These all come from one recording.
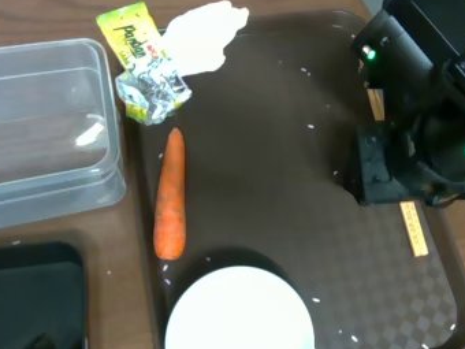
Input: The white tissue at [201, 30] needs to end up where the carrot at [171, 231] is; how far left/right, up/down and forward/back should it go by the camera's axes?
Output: Left by 14 mm, down by 216 mm, back by 86 mm.
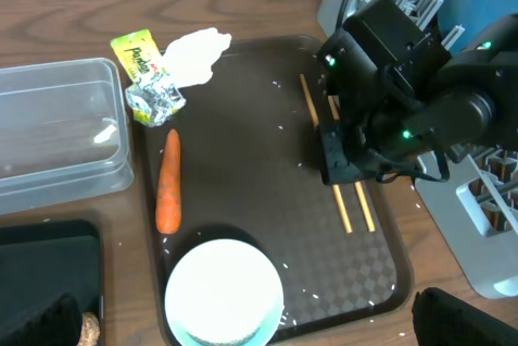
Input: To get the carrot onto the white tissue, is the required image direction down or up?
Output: Up.
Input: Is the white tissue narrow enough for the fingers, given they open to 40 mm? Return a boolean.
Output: False
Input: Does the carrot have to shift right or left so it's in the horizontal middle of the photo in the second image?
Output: Right.
